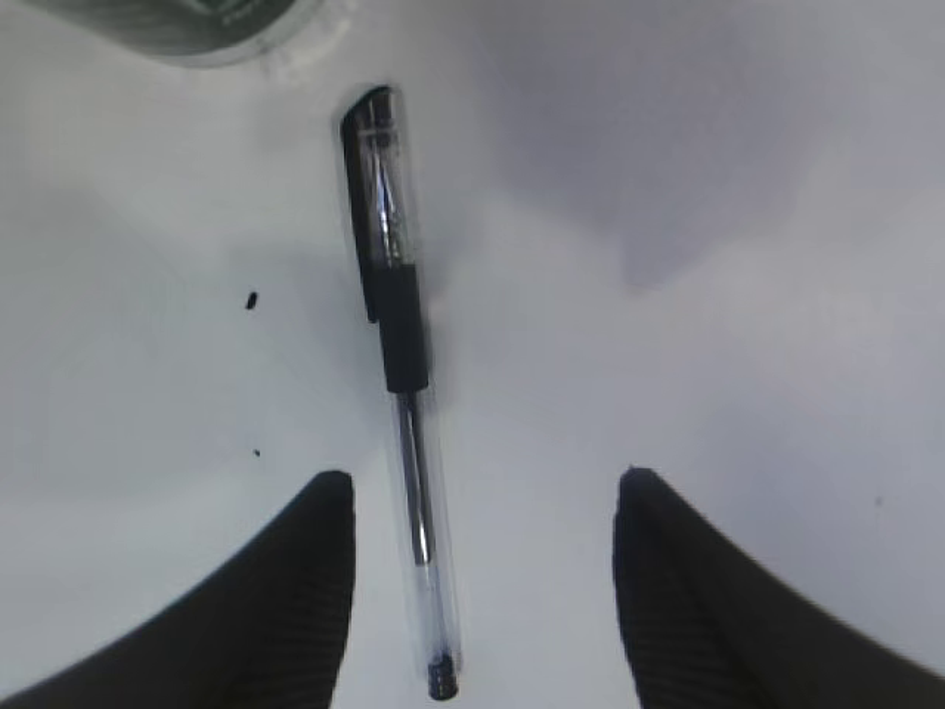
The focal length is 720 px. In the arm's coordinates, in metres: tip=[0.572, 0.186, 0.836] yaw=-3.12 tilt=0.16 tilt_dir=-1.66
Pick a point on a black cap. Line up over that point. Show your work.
Black cap: at (394, 370)
Where the gripper would land: (479, 411)
Error right in the image: about -0.020 m
Error up in the image: about 0.011 m
Image right, in the arm's axes = (cos(yaw), sin(yaw)) = (cos(-3.12), sin(-3.12)) = (-1.000, -0.022)
Image up, in the arm's axes = (-sin(yaw), cos(yaw)) = (0.022, -1.000)
Move = error right * image right + error up * image up = -0.020 * (-1.000, -0.022) + 0.011 * (0.022, -1.000) = (0.020, -0.011) m
New position = tip + move = (0.572, 0.186) + (0.020, -0.011) = (0.592, 0.175) m
Length of the move = sqrt(0.020^2 + (-0.011)^2) = 0.023 m
Lined up already (within 0.02 m)? 0.023 >= 0.02, so no
